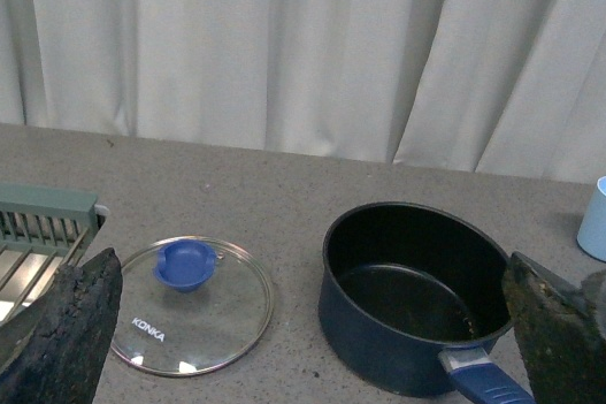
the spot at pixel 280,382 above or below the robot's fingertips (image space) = below
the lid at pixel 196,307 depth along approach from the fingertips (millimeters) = 251
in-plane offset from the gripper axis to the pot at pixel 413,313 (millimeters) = right: 136; down: 273
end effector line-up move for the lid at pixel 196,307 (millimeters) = left: 79; down: 266
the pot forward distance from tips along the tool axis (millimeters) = 249
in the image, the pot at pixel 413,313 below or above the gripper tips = below
